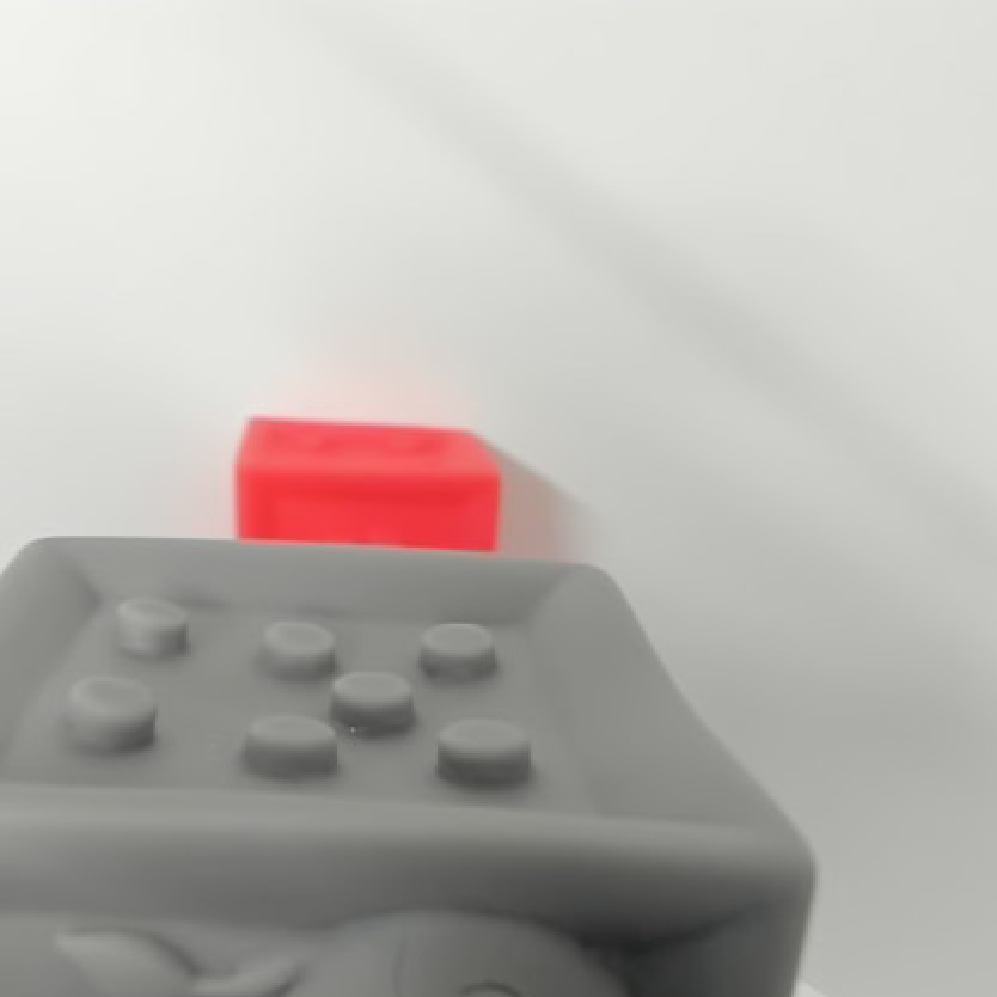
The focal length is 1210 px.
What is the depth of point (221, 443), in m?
0.289
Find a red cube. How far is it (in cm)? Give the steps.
Location: (371, 484)
Edge pixels: (236, 477), (499, 491)
Span in pixels = √((499 − 236)² + (491 − 477)²) = 263 px
Physical span ≈ 5.2 cm
Distance from the camera = focal length × physical span ÷ span in pixels = 1210 × 5.2 ÷ 263 = 23.9 cm
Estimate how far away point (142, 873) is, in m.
0.068
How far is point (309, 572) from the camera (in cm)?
10.3
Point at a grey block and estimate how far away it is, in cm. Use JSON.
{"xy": [350, 847], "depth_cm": 6.8}
